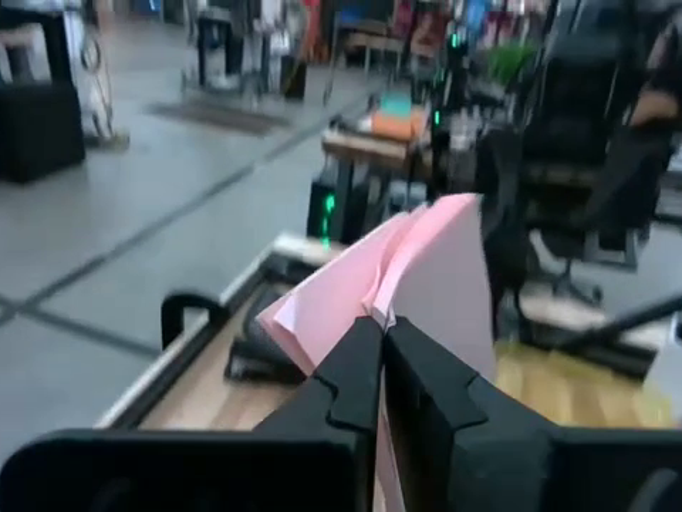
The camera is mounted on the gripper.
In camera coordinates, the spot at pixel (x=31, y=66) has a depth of 11 feet.
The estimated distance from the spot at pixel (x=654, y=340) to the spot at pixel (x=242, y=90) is 19 feet.
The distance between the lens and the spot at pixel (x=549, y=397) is 2 feet.
